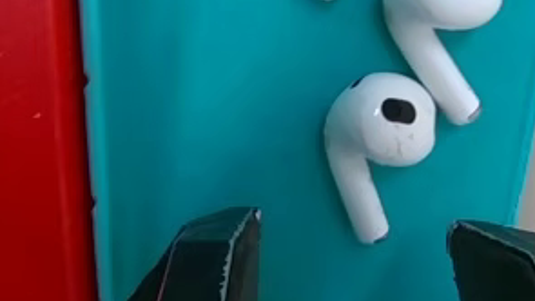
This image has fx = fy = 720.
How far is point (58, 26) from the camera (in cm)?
10.1
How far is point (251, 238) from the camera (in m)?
0.103
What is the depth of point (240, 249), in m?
0.093
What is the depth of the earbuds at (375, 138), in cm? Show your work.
Physical size ≈ 2.2 cm
Endpoints: (343, 200), (408, 78)
Size in pixels = √((408 − 343)² + (200 − 78)²) = 138 px
Distance = focal length × physical size ÷ size in pixels = 720 × 2.2 ÷ 138 = 11.5 cm
